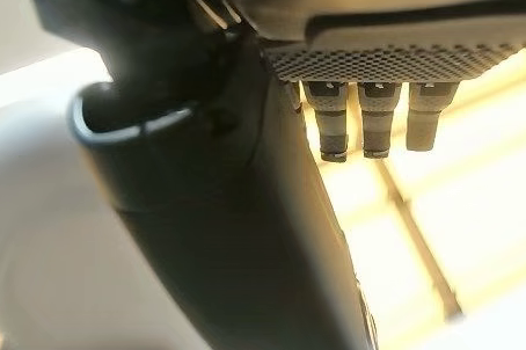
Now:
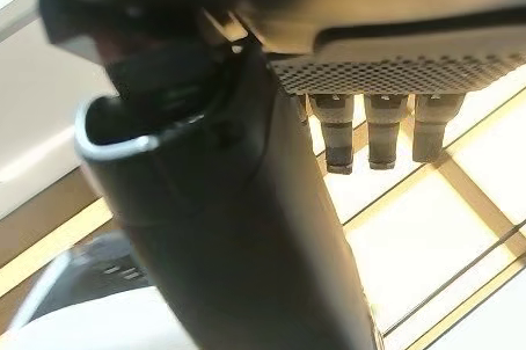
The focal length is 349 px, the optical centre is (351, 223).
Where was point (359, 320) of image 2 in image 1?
on the gripper
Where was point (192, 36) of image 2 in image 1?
on the gripper
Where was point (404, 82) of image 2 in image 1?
on the gripper
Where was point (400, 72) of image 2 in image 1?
on the gripper
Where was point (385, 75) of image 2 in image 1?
on the gripper
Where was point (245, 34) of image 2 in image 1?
on the gripper
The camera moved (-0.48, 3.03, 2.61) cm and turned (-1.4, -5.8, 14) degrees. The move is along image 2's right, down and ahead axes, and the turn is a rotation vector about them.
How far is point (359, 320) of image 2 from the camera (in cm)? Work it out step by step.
Same point in image 1: it moves with the camera, so can't triangulate
Estimated depth ~ 8.3 cm
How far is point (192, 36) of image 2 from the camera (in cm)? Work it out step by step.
Same point in image 1: it moves with the camera, so can't triangulate
Estimated depth ~ 4.4 cm
